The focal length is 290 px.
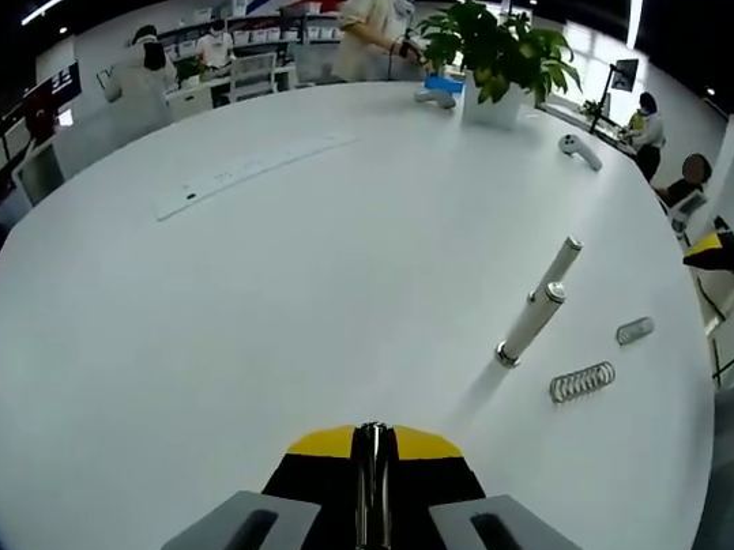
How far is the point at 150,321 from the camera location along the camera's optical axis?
155 millimetres

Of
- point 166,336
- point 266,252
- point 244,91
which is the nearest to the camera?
point 166,336

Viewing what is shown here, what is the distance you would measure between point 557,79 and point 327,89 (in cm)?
72.3

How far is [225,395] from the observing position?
0.416 ft

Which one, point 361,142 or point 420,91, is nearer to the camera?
point 361,142

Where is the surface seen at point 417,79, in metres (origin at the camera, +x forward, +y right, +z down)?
(1.164, 0.231, -0.966)

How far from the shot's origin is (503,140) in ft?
1.634

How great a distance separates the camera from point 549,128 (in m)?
0.798

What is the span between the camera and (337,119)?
502 millimetres

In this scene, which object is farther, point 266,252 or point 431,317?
point 266,252

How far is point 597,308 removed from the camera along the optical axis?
18.2 cm

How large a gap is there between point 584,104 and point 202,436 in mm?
4582

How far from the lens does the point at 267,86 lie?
2.322 metres

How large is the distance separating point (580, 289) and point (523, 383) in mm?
121

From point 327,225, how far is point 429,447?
0.620 ft

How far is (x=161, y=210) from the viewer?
0.256 meters

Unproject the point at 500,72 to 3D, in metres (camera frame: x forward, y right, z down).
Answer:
(0.459, 0.277, -0.444)

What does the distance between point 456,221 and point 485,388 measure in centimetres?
16.0

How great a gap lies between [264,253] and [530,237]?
0.774 feet

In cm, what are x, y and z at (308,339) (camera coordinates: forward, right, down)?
(15.5, -3.3, 3.6)

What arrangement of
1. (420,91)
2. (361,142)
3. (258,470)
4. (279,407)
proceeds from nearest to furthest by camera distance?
1. (258,470)
2. (279,407)
3. (361,142)
4. (420,91)

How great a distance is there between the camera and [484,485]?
0.099 meters

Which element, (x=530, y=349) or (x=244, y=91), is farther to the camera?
(x=244, y=91)
